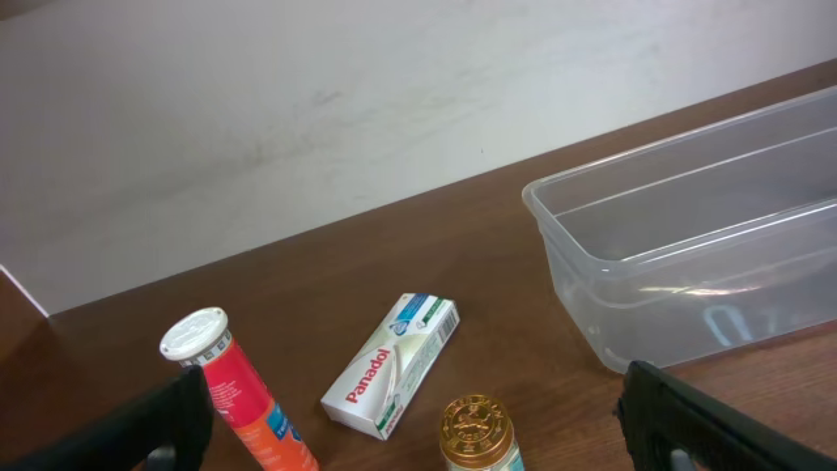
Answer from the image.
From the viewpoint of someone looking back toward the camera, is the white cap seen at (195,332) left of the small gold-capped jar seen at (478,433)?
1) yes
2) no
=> 2
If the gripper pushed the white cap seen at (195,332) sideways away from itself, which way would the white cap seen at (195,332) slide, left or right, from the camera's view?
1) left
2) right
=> 1
